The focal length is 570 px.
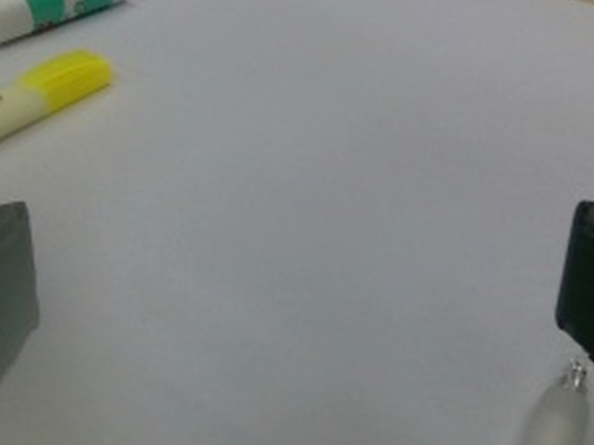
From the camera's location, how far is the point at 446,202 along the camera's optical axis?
0.733ft

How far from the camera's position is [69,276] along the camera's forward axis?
18.4 cm

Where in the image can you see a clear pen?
(550, 433)

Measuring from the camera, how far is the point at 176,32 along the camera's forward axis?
1.039 feet

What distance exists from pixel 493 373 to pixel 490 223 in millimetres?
64

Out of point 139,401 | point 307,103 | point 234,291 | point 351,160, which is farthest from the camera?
point 307,103

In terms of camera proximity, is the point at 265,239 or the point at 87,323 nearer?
the point at 87,323

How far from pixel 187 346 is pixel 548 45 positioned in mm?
273

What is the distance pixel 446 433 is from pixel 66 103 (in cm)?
20.7

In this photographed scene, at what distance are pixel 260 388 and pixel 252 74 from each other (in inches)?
6.91

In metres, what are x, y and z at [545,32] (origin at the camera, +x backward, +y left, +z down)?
(-0.340, -0.145, -0.112)

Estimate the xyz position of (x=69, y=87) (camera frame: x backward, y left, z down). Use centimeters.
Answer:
(-25.1, 10.5, -6.2)

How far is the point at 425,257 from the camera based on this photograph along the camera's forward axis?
0.663 feet

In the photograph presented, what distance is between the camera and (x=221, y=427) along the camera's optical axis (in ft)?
0.499

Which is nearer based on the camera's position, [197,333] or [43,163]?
[197,333]

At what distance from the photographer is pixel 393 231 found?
21.0cm

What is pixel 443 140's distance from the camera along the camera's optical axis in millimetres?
254

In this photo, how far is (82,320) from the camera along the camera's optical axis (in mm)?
172
